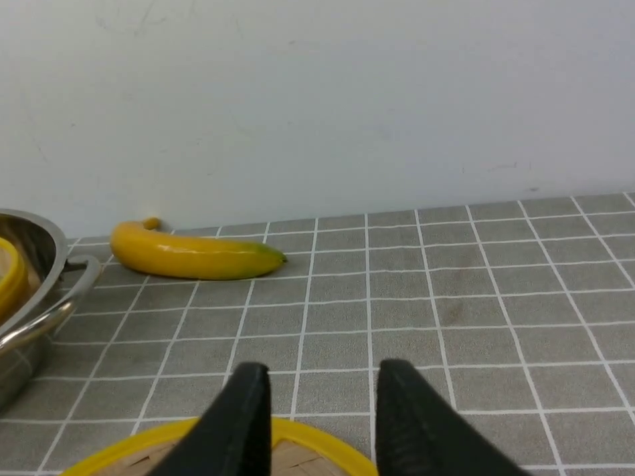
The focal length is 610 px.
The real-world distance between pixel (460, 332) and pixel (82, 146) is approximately 35.7 cm.
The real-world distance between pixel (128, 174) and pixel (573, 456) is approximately 41.4 cm.
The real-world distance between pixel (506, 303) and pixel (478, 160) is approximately 15.6 cm.
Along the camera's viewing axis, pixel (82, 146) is 52.8 cm out.
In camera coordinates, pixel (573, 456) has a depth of 30.7 cm.
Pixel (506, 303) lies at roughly 41.5 cm from the camera.
